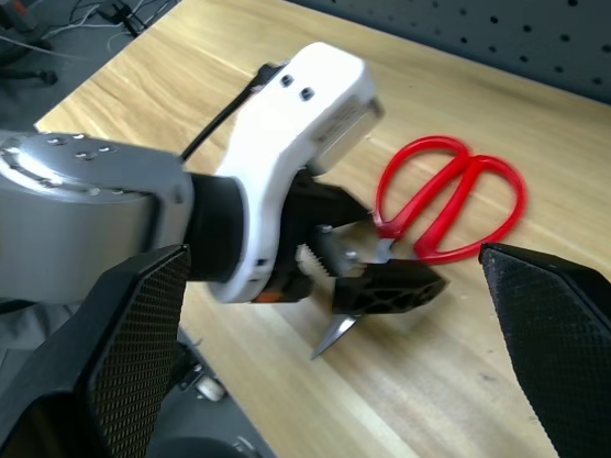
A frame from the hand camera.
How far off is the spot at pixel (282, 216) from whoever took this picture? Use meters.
0.194 m

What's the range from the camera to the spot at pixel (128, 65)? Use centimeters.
51.9 cm

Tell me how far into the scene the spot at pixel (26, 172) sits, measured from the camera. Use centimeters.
13.6 cm

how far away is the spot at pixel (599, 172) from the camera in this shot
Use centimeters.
26.4 cm

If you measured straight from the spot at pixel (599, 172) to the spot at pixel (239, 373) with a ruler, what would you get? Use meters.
0.252 m

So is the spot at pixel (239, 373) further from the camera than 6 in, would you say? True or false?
true

